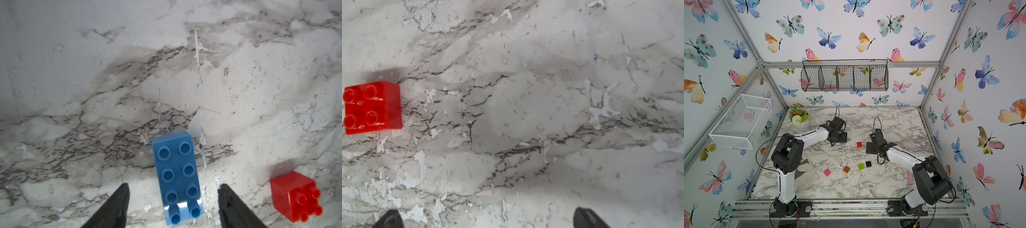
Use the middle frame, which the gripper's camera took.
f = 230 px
what sideways move puts the gripper in line with the red brick at pixel [372, 107]?
(1) 7cm left
(2) 7cm right
1
Given the wrist camera frame, should the end effector be moved up or down to point directly at the red brick at pixel [372, 107]?
(1) down
(2) up
2
How far should the end effector advance along its axis to be level with the red brick at pixel [372, 107]?
(1) 11cm
(2) 7cm
2
